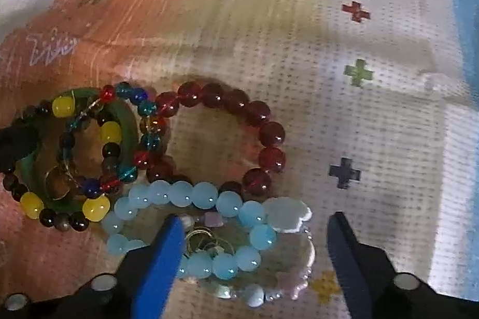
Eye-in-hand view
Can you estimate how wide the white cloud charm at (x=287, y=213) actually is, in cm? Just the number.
2.2
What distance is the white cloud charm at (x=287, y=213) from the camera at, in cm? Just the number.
14.5
